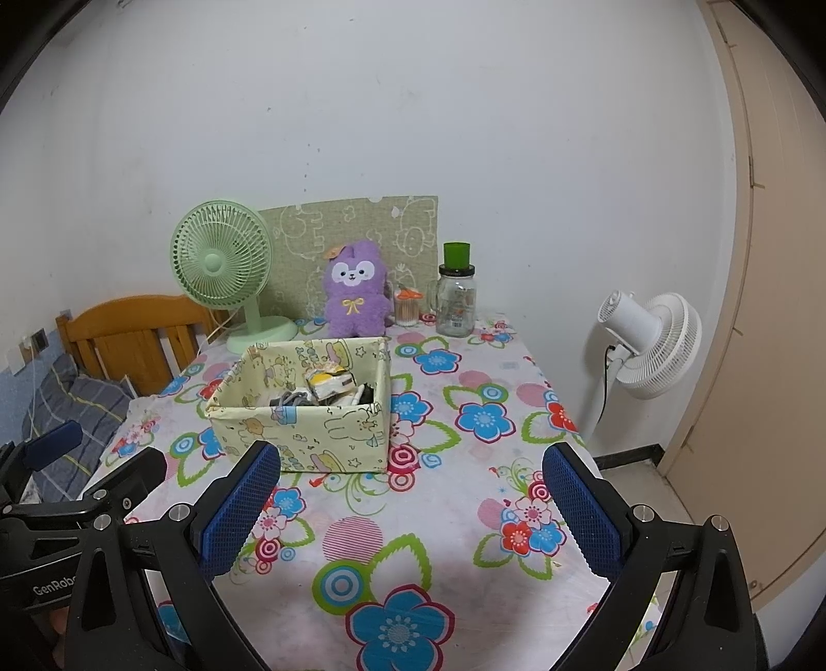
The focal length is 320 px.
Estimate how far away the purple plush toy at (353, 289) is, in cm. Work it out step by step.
Physical size ≈ 12.8 cm
Edges: (325, 291), (384, 287)
Size in the image = √((384 - 325)² + (291 - 287)²) = 59 px
Depth = focal length × physical size / size in the image = 320 × 12.8 / 59 = 69.4 cm
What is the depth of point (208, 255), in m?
0.469
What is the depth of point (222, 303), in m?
0.545
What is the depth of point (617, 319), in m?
0.625
